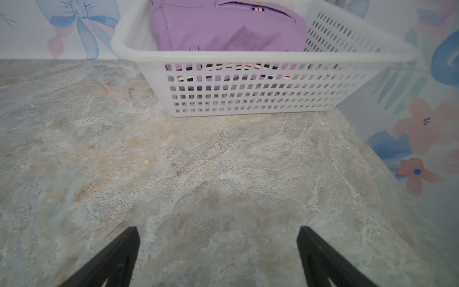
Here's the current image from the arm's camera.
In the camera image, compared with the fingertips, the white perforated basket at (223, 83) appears higher.
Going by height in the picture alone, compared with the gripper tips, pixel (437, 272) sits lower.
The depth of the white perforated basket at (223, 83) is 7.7 in.
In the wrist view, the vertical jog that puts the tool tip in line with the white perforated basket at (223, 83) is 2.4 in up.
